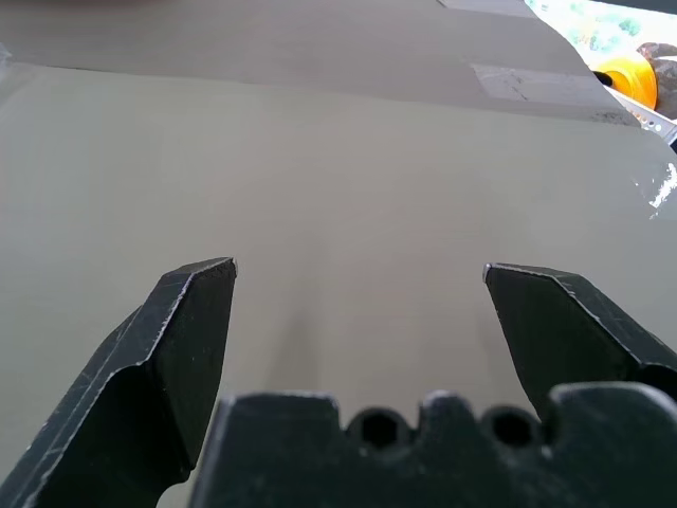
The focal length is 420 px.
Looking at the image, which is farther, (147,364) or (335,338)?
(335,338)

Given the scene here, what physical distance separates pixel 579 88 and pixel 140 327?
36.6 centimetres

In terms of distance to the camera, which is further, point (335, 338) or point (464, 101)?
point (464, 101)

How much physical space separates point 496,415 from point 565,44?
442 millimetres

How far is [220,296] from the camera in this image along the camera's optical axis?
89mm

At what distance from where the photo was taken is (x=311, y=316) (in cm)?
13.4

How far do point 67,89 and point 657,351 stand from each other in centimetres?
26.9

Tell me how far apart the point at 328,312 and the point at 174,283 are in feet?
0.23

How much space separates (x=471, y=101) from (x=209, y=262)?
0.809 ft

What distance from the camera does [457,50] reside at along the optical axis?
340mm

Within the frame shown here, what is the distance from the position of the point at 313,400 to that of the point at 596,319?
0.05 metres

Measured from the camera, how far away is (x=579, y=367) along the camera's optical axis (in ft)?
0.23

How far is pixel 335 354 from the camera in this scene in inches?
4.93

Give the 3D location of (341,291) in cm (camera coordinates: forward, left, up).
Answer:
(14.3, -0.3, -1.3)

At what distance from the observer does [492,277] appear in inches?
3.86

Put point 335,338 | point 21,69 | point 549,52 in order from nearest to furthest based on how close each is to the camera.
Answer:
point 335,338, point 21,69, point 549,52

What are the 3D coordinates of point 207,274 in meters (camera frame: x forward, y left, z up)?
(0.082, 0.024, -0.004)

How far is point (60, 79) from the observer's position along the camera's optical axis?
22.7 cm

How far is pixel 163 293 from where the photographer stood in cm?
7.1

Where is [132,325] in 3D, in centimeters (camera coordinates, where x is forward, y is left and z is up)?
(6.4, 3.1, -1.1)

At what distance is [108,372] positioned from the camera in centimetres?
5.7

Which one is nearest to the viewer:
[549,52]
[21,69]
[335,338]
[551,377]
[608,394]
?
[608,394]

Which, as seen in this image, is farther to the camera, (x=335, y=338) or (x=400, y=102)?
(x=400, y=102)
